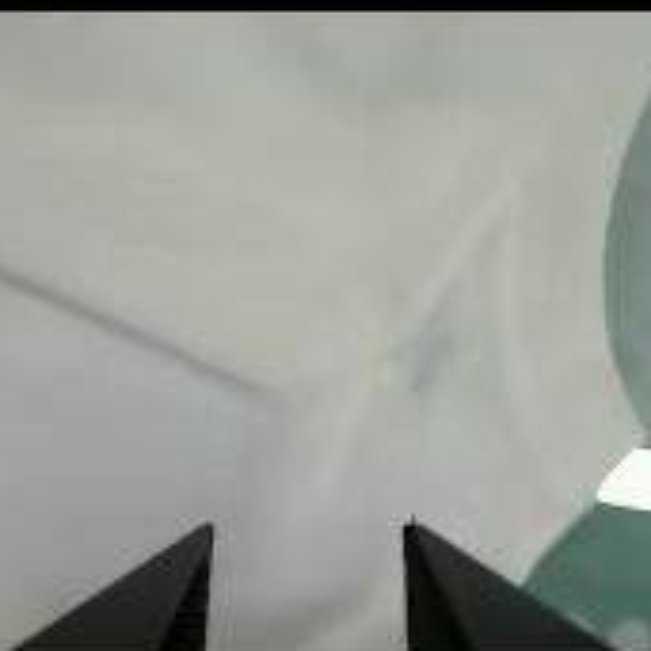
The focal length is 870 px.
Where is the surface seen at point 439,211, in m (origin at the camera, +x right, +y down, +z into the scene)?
(0.030, -0.030, 0.232)

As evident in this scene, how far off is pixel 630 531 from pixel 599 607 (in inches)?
1.50

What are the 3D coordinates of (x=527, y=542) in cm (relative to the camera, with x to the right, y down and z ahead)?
(6.8, 7.3, 29.3)

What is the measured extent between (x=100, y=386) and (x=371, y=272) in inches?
4.03

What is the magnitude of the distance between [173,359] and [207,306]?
2.5cm

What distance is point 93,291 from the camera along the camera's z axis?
10.47 inches

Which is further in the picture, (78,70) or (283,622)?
(283,622)

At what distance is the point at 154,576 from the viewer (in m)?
0.158

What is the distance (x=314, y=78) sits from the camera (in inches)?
8.64

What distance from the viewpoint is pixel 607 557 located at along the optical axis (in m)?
0.291

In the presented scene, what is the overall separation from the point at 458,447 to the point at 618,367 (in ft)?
0.180

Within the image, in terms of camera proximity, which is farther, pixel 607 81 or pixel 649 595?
pixel 649 595

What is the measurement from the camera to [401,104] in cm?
21.9

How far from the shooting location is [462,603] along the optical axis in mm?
150

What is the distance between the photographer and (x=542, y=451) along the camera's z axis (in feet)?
0.889

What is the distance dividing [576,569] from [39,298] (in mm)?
199

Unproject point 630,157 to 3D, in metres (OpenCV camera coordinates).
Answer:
(0.074, -0.040, 0.217)

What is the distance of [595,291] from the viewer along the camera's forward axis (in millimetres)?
237

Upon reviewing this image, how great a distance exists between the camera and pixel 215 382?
278 millimetres

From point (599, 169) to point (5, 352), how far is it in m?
0.191

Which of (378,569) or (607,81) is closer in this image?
(607,81)
